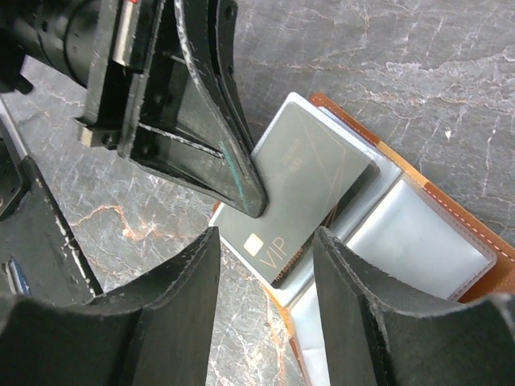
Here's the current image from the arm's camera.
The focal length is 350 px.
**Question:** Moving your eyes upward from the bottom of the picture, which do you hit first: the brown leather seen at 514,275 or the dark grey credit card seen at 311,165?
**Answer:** the brown leather

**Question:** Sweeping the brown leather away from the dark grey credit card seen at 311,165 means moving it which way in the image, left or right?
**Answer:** right

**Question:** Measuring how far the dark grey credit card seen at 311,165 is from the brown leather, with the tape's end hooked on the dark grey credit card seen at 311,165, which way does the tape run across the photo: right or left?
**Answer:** right

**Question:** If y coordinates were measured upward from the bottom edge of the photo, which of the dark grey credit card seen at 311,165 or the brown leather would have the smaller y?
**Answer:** the brown leather

